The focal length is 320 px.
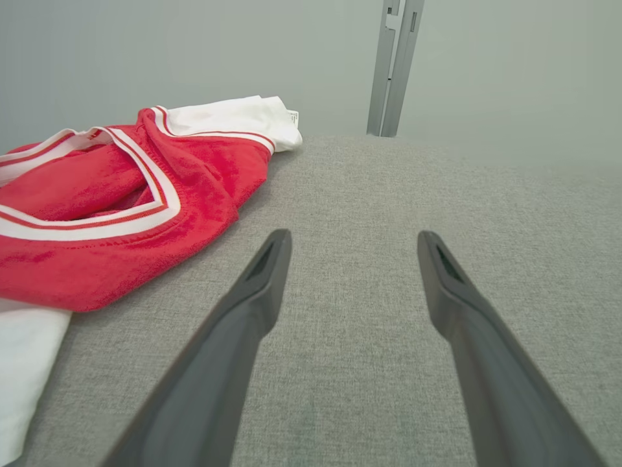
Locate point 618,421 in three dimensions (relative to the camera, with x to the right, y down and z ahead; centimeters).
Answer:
(16.5, 10.3, 14.8)

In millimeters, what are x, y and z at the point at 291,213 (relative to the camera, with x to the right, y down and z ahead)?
(-16, -17, 268)

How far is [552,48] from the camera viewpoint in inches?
23.43

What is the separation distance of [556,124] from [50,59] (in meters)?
1.182

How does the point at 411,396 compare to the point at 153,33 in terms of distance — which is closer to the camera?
the point at 411,396

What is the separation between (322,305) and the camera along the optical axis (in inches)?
7.90

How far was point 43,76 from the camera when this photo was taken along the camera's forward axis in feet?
2.390

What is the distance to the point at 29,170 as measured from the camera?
0.833ft

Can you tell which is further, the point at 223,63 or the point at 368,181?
the point at 223,63

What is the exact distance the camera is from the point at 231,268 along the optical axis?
0.732ft

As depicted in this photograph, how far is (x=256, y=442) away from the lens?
15.1 cm

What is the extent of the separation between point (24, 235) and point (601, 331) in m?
0.358

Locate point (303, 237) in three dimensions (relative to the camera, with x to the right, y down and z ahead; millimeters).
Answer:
(-5, 3, 246)

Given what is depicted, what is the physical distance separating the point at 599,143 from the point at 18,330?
3.572ft

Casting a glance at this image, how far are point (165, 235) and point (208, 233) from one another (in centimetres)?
2.7

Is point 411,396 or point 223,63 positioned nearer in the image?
point 411,396

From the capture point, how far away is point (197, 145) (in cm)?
27.5

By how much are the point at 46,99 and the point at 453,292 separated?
39.54 inches

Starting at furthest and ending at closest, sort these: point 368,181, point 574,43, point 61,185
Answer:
1. point 574,43
2. point 368,181
3. point 61,185

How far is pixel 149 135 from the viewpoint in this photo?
27.4cm

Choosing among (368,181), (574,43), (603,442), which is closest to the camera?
(603,442)

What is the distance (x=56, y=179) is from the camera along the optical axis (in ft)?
0.769

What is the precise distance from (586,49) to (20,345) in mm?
968
